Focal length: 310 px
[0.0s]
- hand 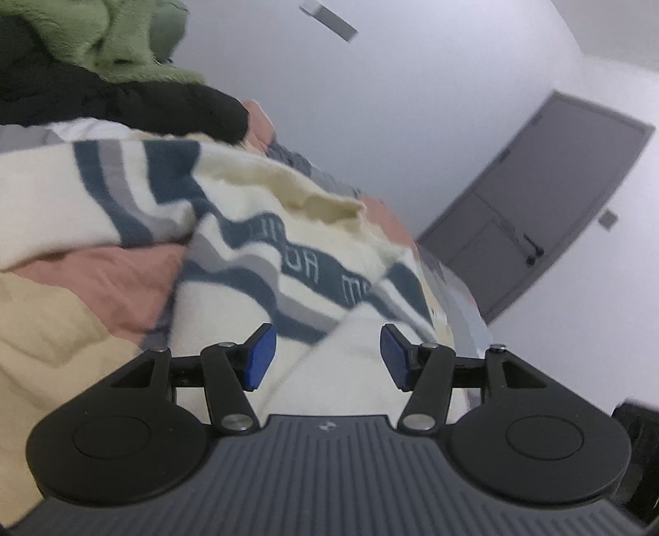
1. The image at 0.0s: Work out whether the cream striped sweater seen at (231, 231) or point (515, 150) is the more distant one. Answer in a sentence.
Point (515, 150) is farther.
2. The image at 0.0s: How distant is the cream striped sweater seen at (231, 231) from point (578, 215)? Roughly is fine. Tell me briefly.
Close to 1.59 m.
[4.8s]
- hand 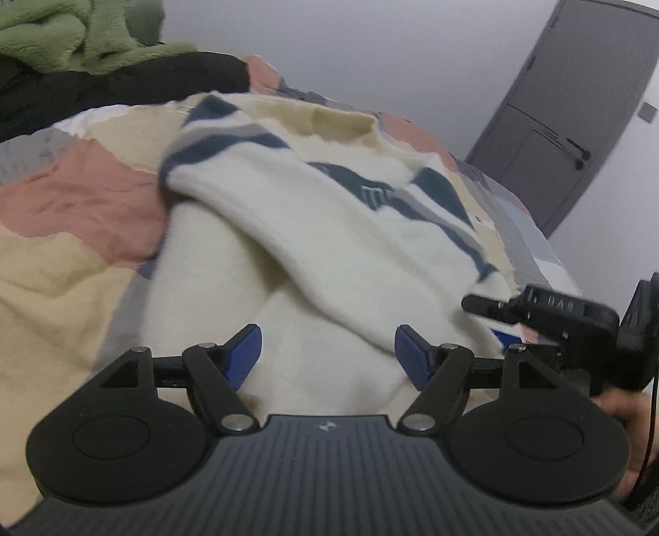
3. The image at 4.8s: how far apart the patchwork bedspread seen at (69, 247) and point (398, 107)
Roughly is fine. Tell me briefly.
Estimated: 1.87 m.
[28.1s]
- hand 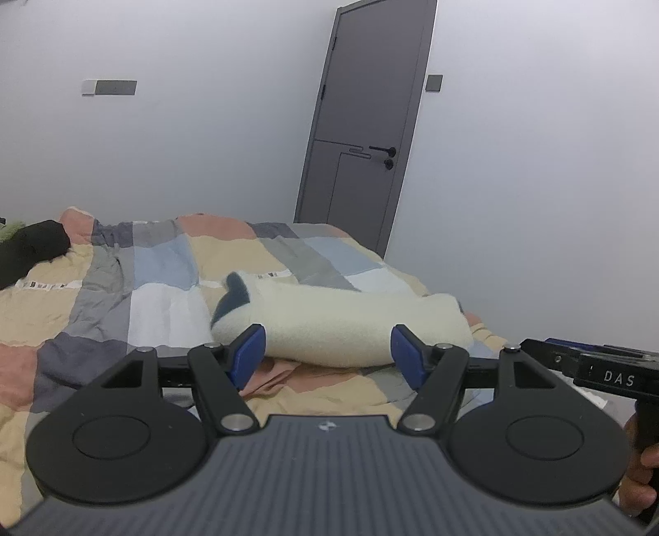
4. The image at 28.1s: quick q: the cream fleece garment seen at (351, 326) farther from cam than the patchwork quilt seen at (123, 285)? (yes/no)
No
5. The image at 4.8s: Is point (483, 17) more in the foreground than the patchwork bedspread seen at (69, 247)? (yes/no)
No
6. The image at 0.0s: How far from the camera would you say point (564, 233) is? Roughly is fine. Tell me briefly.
Maybe 1.18 m.
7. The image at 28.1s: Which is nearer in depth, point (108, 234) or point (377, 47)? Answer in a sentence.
Point (108, 234) is closer.
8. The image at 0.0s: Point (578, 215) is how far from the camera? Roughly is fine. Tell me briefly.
Somewhere near 1.14 m.
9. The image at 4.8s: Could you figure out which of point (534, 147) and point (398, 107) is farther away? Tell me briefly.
Probably point (398, 107).
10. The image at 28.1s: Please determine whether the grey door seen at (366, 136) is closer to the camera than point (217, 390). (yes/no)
No
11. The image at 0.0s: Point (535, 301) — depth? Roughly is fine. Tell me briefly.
1.19 m, roughly.
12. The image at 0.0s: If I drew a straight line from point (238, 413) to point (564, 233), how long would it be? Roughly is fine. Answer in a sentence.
The distance is about 1.64 m.
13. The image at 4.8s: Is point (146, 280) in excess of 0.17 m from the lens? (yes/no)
Yes
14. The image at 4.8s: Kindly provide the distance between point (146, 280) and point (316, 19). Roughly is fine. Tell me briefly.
About 1.72 m.
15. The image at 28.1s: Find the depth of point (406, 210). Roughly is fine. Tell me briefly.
Roughly 1.41 m.
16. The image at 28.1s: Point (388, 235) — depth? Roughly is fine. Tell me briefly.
Roughly 1.52 m.
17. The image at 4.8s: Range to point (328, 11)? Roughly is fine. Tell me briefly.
Around 1.28 m.
